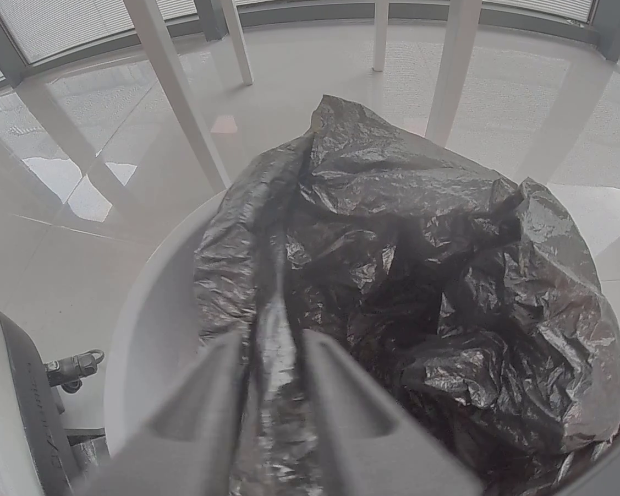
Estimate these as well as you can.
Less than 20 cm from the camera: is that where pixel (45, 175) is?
no
